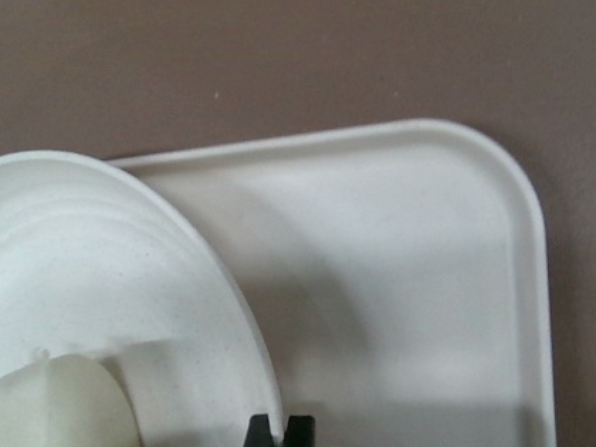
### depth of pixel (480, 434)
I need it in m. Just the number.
0.149

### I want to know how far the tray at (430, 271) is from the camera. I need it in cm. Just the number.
15.7

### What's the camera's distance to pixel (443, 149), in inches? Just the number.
6.2

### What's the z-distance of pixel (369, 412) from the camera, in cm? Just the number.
16.1

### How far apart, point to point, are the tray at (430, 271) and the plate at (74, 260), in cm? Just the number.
12.1

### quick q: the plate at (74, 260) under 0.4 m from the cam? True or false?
true

